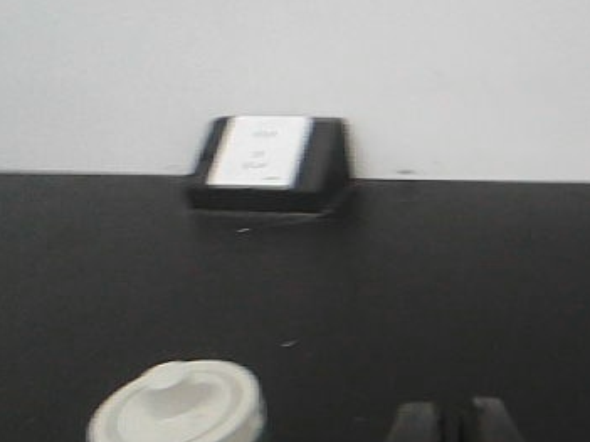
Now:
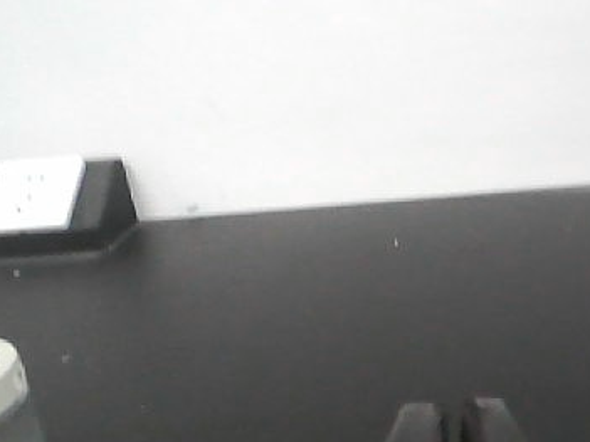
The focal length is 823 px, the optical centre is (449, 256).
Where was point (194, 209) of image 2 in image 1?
[407, 172]
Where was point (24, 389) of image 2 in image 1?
[261, 425]
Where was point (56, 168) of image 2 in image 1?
[283, 126]
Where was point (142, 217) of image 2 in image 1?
[357, 176]
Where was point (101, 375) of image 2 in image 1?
[321, 371]
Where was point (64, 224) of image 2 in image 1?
[289, 184]
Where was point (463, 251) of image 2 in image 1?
out of view
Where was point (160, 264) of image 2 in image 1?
[375, 238]
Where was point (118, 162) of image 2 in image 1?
[339, 122]
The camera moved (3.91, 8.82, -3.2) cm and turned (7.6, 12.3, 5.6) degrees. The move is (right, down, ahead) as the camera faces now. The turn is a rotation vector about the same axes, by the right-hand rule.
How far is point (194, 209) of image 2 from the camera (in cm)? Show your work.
In image 1: (407, 172)
Lens distortion: small
Without the rotation = (407, 172) rotated by (-7.6, -12.3, -5.6) degrees = (223, 294)
Shift in y = 294 - 209 = 85 px
Pixels from centre = 294 - 256 = 38 px
Depth = (focal length · move down - pixels from centre · move ahead) / shift = (823 · 8.82 - 38 · (-3.2)) / 85 = (7258.86 - (-121.6)) / 85 = 7380.46 / 85 = 86.8 cm
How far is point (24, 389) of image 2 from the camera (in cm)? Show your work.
In image 1: (261, 425)
Lens distortion: small
Without the rotation = (261, 425) rotated by (-7.6, -12.3, -5.6) degrees = (76, 590)
Shift in y = 590 - 389 = 201 px
Pixels from centre = 590 - 256 = 334 px
Depth = (focal length · move down - pixels from centre · move ahead) / shift = (823 · 8.82 - 334 · (-3.2)) / 201 = (7258.86 - (-1068.8)) / 201 = 8327.66 / 201 = 41.4 cm
